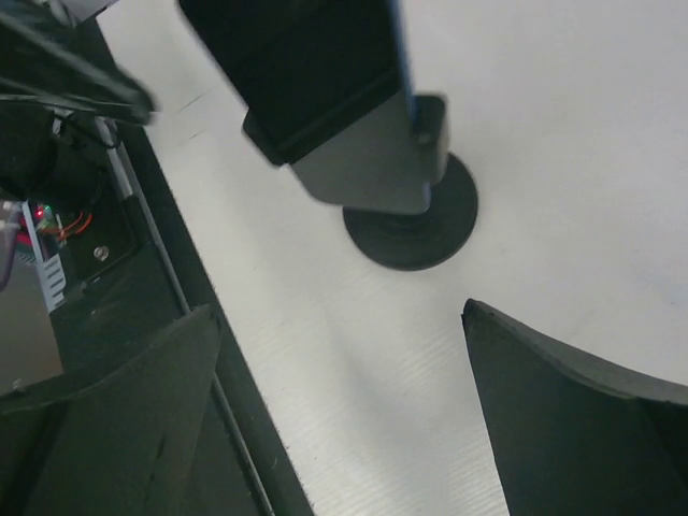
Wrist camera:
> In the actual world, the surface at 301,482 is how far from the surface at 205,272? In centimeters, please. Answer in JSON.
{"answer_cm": 19.6}
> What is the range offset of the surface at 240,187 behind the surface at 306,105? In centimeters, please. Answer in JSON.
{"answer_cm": 23.5}
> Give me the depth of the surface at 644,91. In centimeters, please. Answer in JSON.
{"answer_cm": 33.1}
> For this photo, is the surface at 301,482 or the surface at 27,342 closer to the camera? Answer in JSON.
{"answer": "surface at 301,482"}
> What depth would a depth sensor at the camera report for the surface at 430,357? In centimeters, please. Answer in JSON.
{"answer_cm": 31.7}
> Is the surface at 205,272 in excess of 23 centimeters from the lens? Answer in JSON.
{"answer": true}
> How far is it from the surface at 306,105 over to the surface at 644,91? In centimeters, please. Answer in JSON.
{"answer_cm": 31.3}
